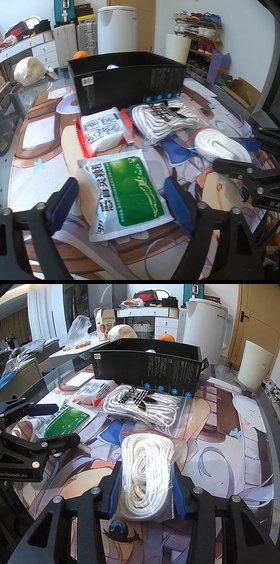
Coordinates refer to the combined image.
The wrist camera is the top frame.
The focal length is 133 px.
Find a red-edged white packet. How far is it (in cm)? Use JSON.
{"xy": [104, 131], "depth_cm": 13.8}
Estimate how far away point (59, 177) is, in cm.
12.5
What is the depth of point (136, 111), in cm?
15.8
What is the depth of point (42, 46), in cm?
115.9
